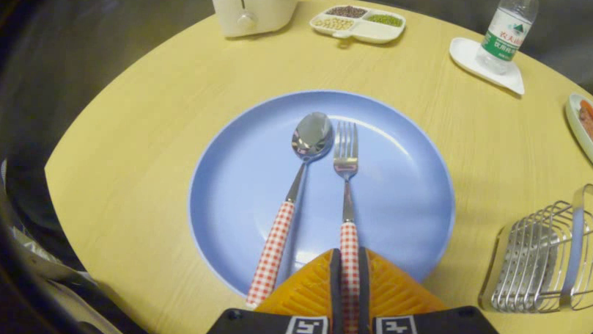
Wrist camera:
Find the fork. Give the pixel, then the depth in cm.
(347,191), 19.1 cm
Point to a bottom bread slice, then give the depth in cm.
I can't find the bottom bread slice in this picture.
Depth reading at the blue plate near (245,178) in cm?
21.8 cm from the camera.
